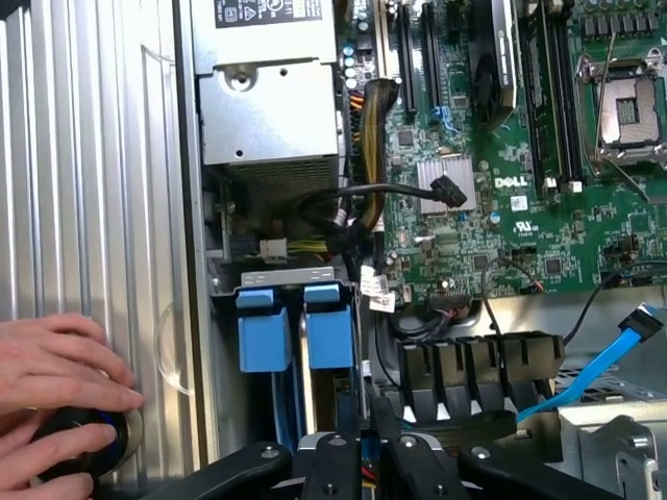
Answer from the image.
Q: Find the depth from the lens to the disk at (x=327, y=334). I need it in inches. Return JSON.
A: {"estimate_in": 7.7}
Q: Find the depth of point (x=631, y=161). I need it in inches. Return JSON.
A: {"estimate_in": 12.9}
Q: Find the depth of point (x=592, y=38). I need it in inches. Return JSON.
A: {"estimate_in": 13.5}
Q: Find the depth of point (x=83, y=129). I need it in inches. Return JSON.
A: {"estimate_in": 14.6}
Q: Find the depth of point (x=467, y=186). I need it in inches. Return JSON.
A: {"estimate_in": 12.7}
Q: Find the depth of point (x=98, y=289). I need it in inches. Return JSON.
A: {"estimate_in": 14.3}
